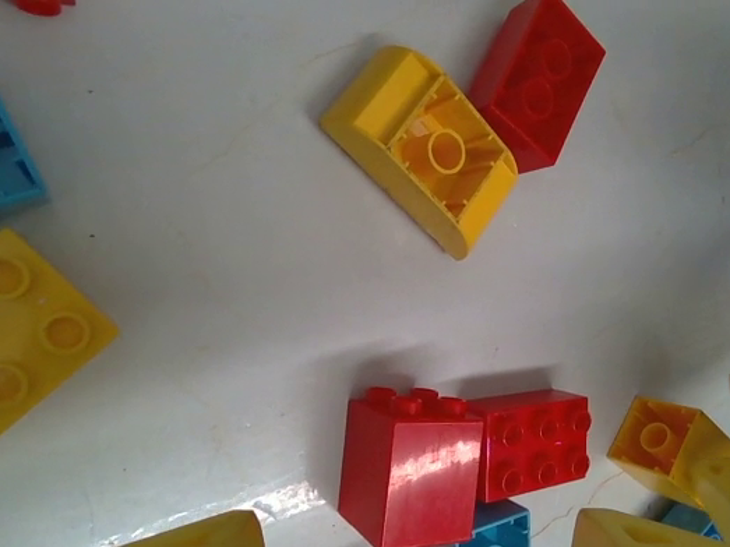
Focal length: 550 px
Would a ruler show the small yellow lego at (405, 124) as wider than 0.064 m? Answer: no
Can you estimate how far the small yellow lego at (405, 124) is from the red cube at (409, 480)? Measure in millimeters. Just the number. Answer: 101
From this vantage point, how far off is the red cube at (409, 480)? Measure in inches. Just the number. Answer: 6.1
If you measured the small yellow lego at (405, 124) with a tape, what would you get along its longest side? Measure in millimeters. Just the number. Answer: 59
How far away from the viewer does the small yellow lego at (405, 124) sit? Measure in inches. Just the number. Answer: 6.1
